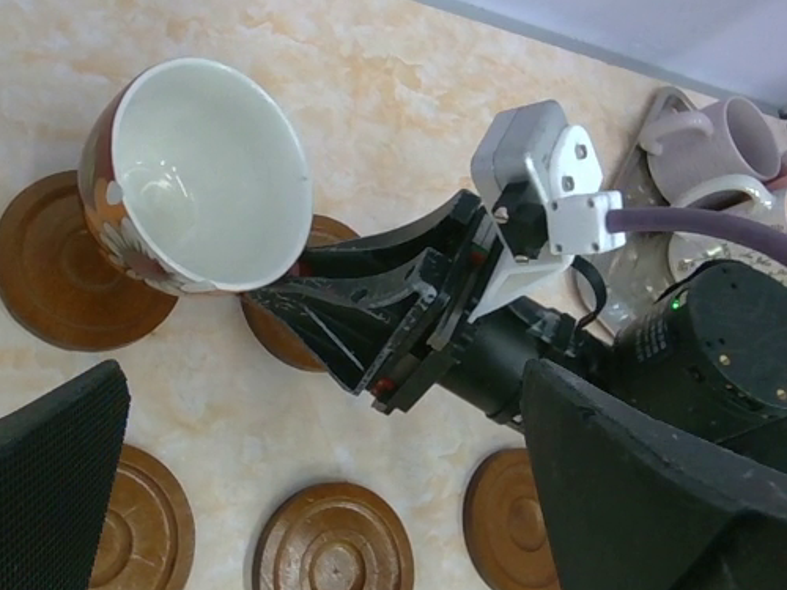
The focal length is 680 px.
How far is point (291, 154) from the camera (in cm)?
34.9
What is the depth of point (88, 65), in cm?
43.9
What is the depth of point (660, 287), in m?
0.668
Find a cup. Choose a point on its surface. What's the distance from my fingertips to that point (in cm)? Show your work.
Where the fingertips would meet: pixel (322, 378), depth ≈ 14.9 cm
Cup: pixel (707, 143), depth ≈ 65.6 cm
Forward = object depth − fingertip depth = 65.6 − 14.9 = 50.7 cm
Right of the fingertips ≈ 37.4 cm
Down from the fingertips ≈ -16.1 cm
Total distance = √(forward² + right² + down²) = √(50.7² + 37.4² + (-16.1)²) = 65.0 cm
